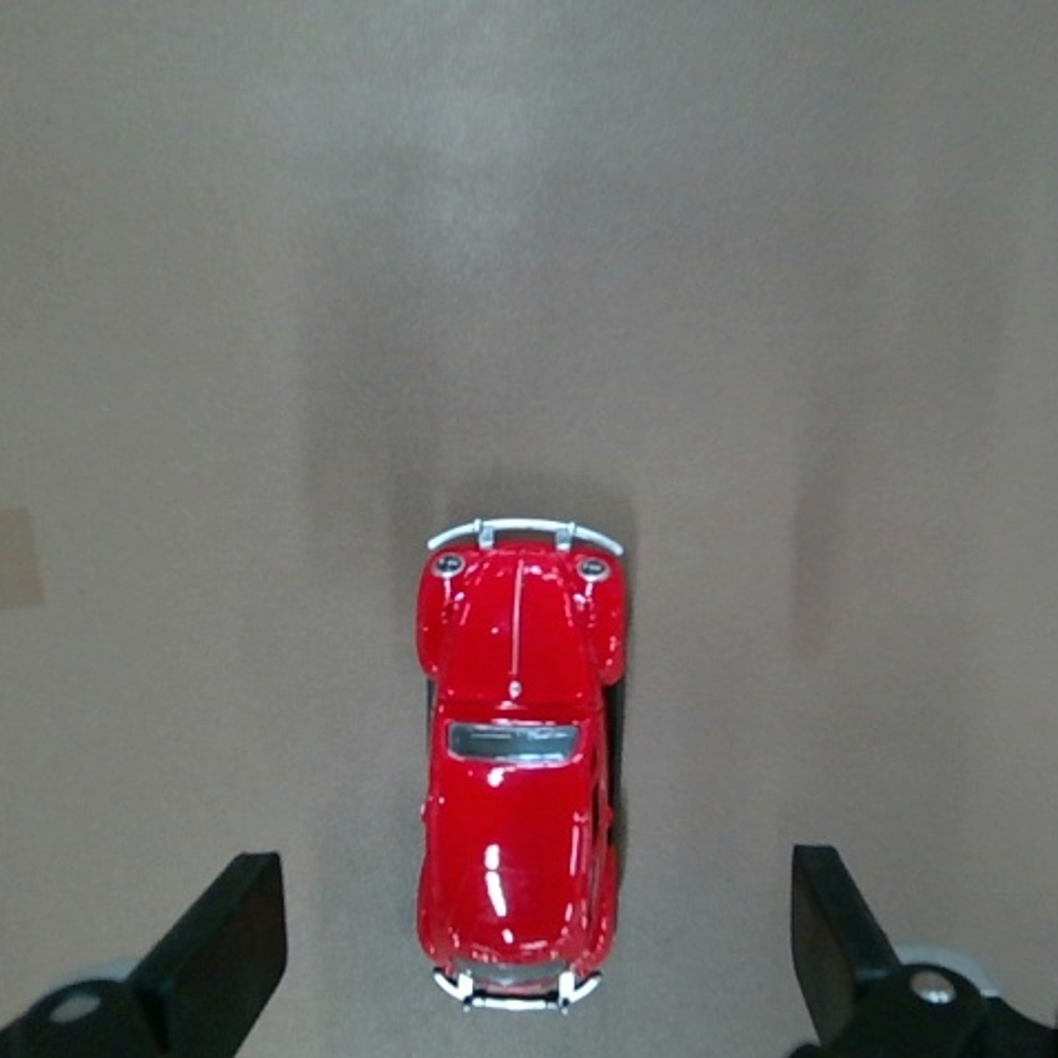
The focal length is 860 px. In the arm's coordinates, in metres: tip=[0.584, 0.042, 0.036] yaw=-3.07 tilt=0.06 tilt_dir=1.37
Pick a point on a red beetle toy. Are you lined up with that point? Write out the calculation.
Red beetle toy: pixel (515, 764)
Spot straight below the gripper: (546, 843)
Offset right in the picture ≈ -0.006 m
Offset up in the picture ≈ 0.016 m
Picture right, in the arm's axes = (cos(yaw), sin(yaw)) = (cos(-3.07), sin(-3.07)) = (-0.997, -0.072)
Picture up, in the arm's axes = (-sin(yaw), cos(yaw)) = (0.072, -0.997)
Move = offset right × picture right + offset up × picture up = -0.006 × (-0.997, -0.072) + 0.016 × (0.072, -0.997) = (0.007, -0.016) m
New position = tip + move = (0.584, 0.042) + (0.007, -0.016) = (0.591, 0.026) m
Length of the move = √(0.007² + (-0.016)²) = 0.017 m
Lined up (within 0.02 m)? 0.017 < 0.02, so yes
